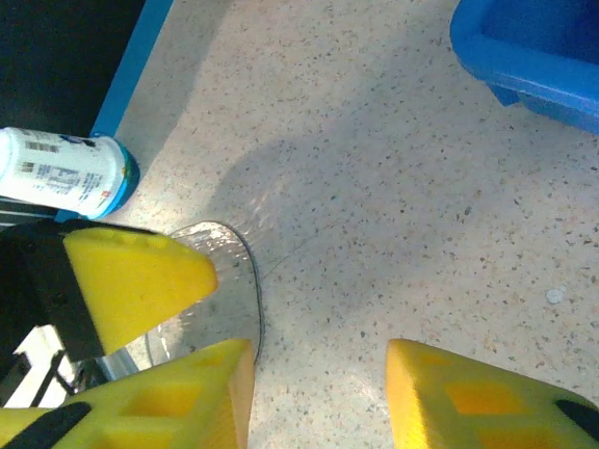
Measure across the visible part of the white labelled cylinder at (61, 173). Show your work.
True size ≈ 7.2 cm
Endpoints: (55, 207), (69, 136)
Size in pixels = √((69 - 55)² + (207 - 136)²) = 72 px
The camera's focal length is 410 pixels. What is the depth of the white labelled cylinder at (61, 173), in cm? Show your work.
Distance from the camera = focal length · true size / size in pixels = 410 · 7.2 / 72 = 41.0 cm
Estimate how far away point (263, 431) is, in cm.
30.2
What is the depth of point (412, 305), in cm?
25.4
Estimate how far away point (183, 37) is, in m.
0.43
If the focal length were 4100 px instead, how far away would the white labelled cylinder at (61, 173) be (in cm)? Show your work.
Distance from the camera = focal length · true size / size in pixels = 4100 · 7.2 / 72 = 410.0 cm
